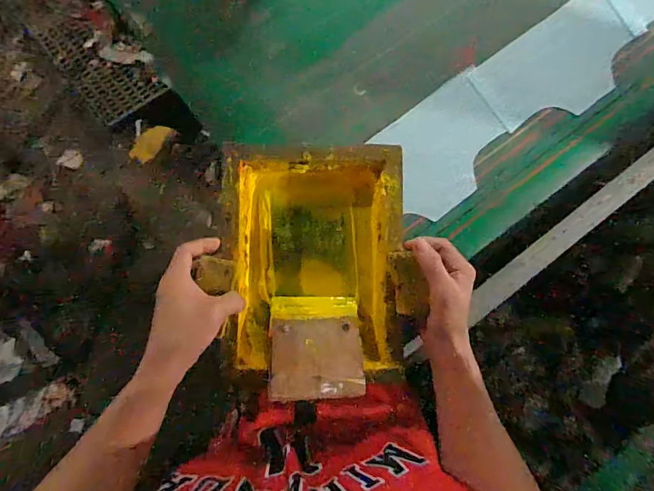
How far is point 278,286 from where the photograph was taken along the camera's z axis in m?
0.506

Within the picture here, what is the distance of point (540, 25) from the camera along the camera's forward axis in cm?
64.5

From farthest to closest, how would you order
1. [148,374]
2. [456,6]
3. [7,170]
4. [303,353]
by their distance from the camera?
[7,170] → [456,6] → [303,353] → [148,374]

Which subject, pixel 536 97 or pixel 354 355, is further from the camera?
pixel 536 97

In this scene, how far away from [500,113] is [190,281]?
0.508 metres

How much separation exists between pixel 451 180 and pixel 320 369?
34.5 centimetres

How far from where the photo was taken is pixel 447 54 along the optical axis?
63.4 cm

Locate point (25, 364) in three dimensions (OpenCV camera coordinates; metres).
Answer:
(-0.838, 0.331, 1.157)

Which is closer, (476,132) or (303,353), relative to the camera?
(303,353)

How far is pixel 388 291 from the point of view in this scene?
0.478m

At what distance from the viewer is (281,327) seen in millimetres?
473

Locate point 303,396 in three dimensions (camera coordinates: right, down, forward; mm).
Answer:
(-25, 159, 444)

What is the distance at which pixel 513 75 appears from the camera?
24.75 inches

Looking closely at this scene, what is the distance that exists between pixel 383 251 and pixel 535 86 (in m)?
0.384

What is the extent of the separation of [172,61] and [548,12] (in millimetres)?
588

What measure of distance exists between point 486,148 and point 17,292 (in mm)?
1271

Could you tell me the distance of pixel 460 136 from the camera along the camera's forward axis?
629mm

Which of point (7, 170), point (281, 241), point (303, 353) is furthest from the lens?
point (7, 170)

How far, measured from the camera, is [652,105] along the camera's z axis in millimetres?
658

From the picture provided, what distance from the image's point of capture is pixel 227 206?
46.9 centimetres

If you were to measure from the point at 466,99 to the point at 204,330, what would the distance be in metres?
0.500

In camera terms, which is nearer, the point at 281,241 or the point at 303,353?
the point at 303,353

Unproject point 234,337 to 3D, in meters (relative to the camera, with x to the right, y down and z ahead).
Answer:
(-0.104, 0.103, 0.471)
